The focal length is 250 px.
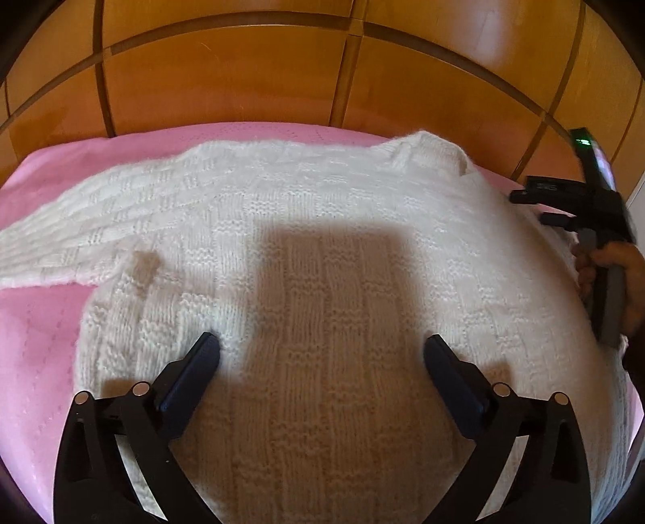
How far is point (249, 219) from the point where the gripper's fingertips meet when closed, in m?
0.073

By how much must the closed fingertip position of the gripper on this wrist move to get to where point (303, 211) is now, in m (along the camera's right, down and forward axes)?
(-0.009, -0.068, 0.013)

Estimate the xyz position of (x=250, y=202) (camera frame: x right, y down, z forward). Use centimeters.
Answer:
(-4.2, -3.9, 14.1)

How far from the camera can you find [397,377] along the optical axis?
0.312 ft

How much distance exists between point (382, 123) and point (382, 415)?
0.343m

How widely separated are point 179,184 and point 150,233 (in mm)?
47

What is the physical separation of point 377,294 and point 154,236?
0.409 feet

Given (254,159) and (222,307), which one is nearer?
(222,307)

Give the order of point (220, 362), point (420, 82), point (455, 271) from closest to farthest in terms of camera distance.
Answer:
point (220, 362), point (455, 271), point (420, 82)

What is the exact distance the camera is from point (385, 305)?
0.116 m

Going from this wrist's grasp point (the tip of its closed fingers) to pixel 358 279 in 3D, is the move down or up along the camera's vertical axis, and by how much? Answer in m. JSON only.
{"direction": "up", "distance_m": 0.029}

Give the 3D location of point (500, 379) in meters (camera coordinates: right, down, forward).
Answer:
(0.091, 0.056, 0.091)

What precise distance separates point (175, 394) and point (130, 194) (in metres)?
0.142

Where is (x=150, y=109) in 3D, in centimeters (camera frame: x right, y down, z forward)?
(-23.9, -22.4, 23.4)

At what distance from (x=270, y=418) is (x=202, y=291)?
0.208 ft

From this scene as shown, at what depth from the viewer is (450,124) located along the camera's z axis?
0.293m

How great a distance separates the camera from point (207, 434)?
7.0 cm

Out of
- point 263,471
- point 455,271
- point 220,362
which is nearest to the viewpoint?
point 263,471

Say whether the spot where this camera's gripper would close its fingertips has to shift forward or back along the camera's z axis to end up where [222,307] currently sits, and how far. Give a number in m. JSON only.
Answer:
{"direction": "back", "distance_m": 0.029}

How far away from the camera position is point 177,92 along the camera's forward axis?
0.746ft

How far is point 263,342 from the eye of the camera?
0.321 feet

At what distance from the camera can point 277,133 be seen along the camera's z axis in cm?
24.5

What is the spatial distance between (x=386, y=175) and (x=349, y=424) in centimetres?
17.4

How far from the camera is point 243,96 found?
253 millimetres

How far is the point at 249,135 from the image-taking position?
23.5 cm

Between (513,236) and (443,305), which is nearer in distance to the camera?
(443,305)
